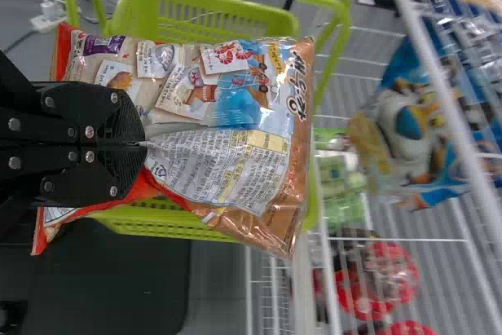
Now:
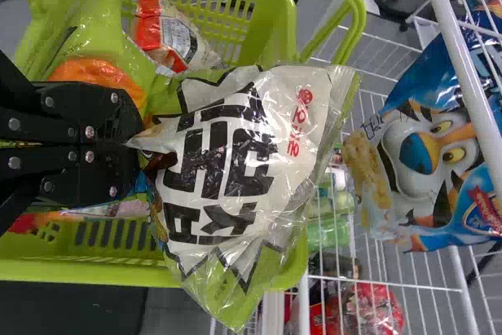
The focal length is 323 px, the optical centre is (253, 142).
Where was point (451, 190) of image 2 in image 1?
[440, 149]
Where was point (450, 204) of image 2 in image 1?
[440, 162]
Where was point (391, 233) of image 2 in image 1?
[396, 196]
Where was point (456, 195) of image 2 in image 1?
[444, 153]
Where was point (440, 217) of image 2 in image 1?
[433, 174]
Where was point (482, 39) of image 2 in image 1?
[449, 22]
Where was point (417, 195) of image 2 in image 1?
[412, 158]
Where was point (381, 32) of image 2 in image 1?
[377, 20]
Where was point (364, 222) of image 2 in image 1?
[372, 190]
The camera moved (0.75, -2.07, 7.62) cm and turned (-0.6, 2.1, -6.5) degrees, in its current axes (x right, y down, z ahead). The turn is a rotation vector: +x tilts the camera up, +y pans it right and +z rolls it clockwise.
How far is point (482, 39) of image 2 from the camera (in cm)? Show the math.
Same point in image 1: (449, 22)
Lens distortion: small
Without the rotation = (449, 22) rotated by (0.6, -2.1, 6.5) degrees = (446, 43)
Parallax in x = 446 - 482 = -36 px
Pixels from centre = 446 - 253 = 193 px
Depth = (focal length · move right - pixels from centre · move ahead) / parallax = (323 · 0.75 - 193 · 7.62) / (-36) = (242.25 - 1470.66) / (-36) = -1228.41 / (-36) = 34.1 cm
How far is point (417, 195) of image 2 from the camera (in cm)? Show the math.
Same point in image 1: (412, 158)
Lens distortion: small
Without the rotation = (412, 158) rotated by (0.6, -2.1, 6.5) degrees = (395, 171)
Parallax in y = 171 - 195 = -24 px
Pixels from centre = 171 - 142 = 29 px
Depth = (focal length · move down - pixels from centre · move ahead) / parallax = (323 · (-2.07) - 29 · 7.62) / (-24) = (-668.61 - 220.98) / (-24) = -889.59 / (-24) = 37.1 cm
